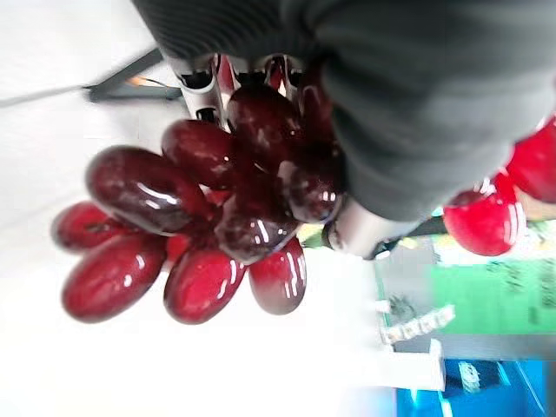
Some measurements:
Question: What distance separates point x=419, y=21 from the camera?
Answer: 43 millimetres

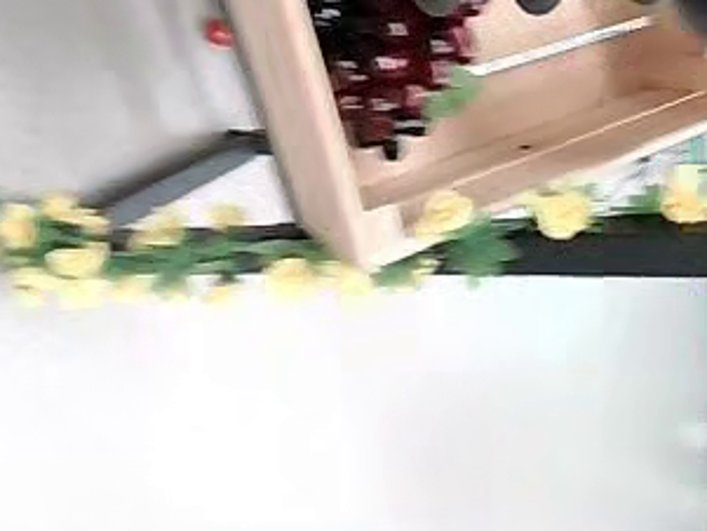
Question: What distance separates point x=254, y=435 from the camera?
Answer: 958 millimetres

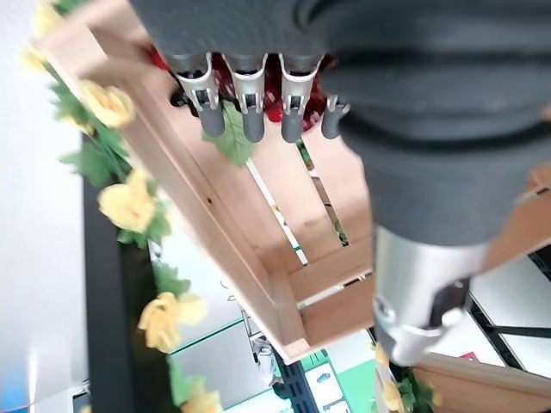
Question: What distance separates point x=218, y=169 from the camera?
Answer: 297 millimetres

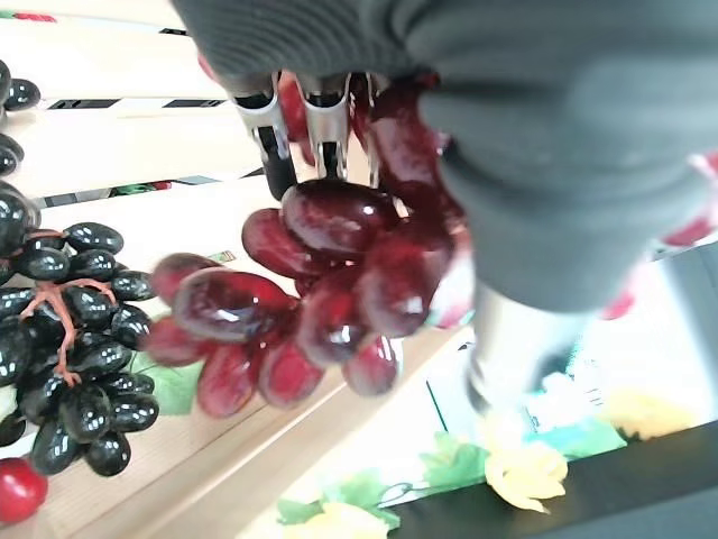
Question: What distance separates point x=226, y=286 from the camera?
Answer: 87 millimetres

